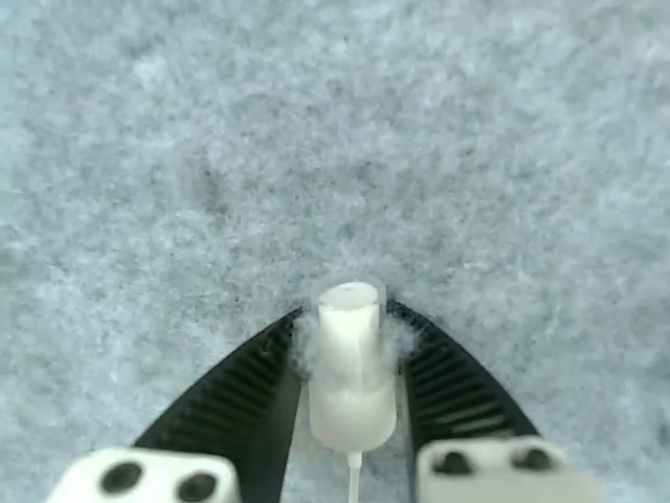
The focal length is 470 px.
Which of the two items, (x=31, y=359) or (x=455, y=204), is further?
(x=31, y=359)

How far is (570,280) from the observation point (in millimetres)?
111

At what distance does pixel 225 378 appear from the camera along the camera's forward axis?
9.8 cm

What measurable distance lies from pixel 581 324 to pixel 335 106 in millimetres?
80

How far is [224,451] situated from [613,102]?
0.095 meters

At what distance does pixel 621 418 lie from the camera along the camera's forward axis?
133 millimetres

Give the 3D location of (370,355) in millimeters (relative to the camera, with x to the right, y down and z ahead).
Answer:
(8, 24, 107)

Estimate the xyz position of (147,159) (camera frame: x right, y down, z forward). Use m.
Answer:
(-0.041, -0.020, 0.104)

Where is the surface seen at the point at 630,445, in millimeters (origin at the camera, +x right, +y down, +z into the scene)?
(87, 57, 139)

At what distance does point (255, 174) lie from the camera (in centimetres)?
10.3

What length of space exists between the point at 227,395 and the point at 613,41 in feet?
0.319

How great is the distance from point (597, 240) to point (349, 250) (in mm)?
55

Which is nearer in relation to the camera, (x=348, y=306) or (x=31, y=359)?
(x=348, y=306)

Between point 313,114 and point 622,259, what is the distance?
7.6cm

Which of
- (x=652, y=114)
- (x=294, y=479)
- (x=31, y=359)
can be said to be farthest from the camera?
(x=294, y=479)

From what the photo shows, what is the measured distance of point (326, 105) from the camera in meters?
0.094

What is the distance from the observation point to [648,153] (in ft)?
0.307

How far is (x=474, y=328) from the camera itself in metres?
0.121

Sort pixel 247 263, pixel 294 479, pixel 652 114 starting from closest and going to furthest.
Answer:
pixel 652 114 → pixel 247 263 → pixel 294 479

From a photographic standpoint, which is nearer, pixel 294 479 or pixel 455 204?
pixel 455 204

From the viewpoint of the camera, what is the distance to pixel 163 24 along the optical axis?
8.9 centimetres

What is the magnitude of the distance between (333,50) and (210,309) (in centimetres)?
7.2

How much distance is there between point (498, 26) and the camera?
0.084m
